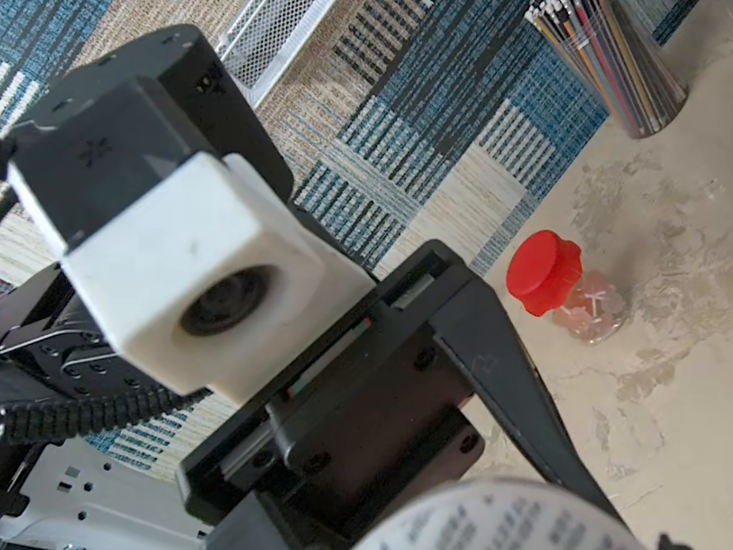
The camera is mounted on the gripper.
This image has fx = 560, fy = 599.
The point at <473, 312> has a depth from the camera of 6.2 inches.
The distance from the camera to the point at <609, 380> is 18.5 inches.
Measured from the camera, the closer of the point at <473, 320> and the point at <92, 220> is the point at <92, 220>.
